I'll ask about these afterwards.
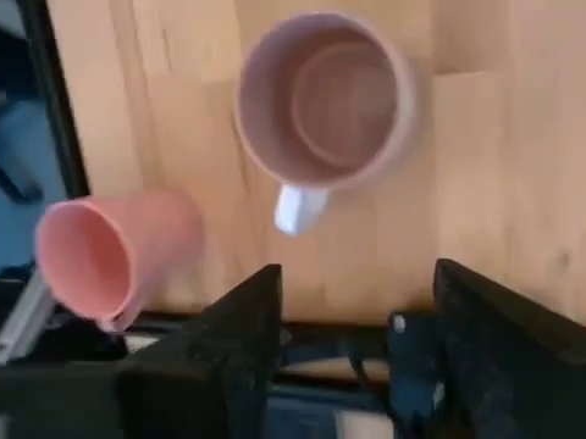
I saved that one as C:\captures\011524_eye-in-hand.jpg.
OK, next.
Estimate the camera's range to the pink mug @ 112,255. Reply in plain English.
It's 308 millimeters away.
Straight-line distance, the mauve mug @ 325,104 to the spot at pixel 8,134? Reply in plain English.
Looks like 331 millimeters.
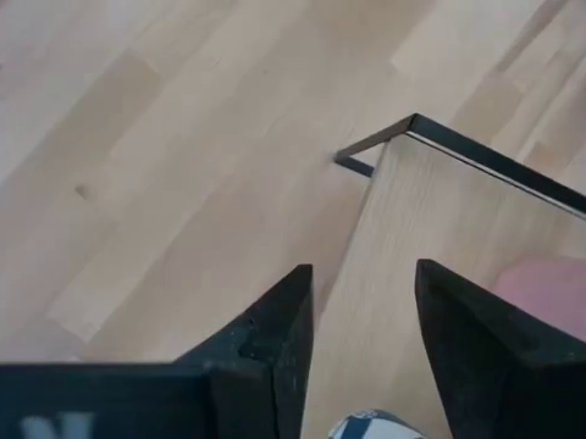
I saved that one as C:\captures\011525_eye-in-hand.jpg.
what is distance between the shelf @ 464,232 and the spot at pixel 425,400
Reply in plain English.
roughly 114 millimeters
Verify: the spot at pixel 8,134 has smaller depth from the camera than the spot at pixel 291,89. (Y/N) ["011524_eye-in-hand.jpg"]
N
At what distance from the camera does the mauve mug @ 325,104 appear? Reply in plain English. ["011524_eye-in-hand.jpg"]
Depth: 283 millimeters.
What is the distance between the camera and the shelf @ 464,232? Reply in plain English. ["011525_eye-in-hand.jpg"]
It's about 257 millimeters away.
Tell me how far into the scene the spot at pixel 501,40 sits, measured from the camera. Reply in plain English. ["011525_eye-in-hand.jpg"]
Estimated at 420 millimeters.
